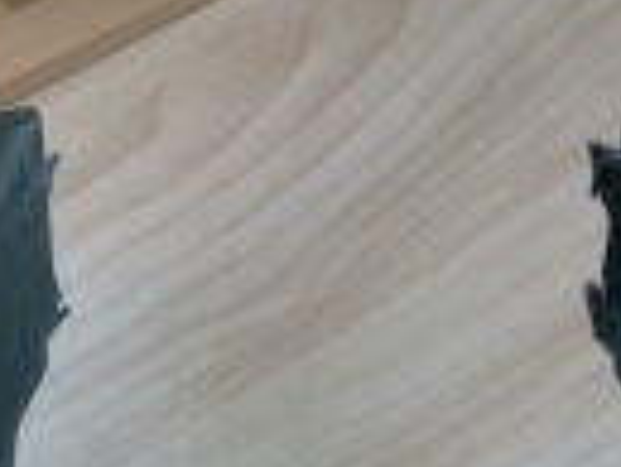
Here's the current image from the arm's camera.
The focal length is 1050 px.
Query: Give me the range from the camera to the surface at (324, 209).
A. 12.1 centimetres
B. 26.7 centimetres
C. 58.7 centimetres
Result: B
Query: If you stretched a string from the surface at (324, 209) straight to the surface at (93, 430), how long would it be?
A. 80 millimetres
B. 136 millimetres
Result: A
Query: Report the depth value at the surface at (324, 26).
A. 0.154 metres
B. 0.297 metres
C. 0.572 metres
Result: B
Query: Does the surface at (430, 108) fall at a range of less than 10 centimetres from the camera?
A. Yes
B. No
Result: B
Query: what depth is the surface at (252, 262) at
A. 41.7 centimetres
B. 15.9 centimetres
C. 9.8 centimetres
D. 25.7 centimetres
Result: D
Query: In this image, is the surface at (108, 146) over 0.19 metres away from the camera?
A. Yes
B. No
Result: A
